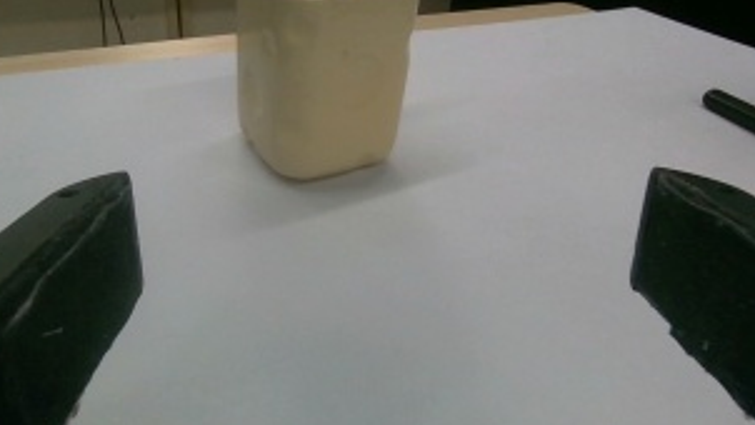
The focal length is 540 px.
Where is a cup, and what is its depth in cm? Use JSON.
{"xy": [323, 38], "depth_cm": 26.3}
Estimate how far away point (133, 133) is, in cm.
34.6
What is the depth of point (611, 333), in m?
0.233
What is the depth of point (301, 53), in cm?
26.5
